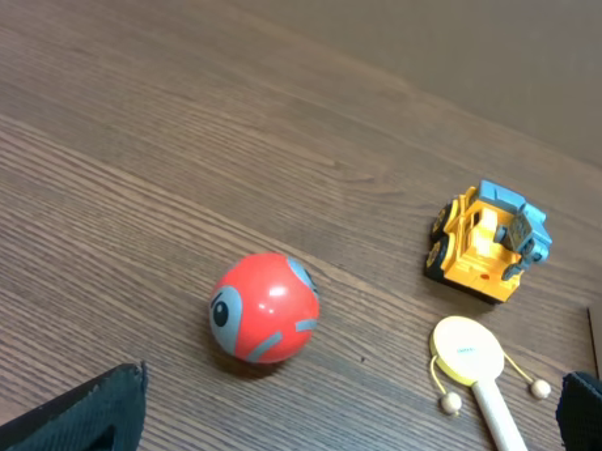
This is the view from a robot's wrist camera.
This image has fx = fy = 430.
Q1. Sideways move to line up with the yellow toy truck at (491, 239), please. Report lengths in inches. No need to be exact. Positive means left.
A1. -4

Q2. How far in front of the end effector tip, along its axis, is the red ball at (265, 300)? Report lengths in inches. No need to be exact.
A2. 4

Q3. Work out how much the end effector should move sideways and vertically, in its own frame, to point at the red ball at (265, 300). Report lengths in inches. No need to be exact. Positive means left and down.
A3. (2, 2)

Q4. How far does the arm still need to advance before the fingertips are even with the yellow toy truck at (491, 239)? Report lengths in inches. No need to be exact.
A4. 8

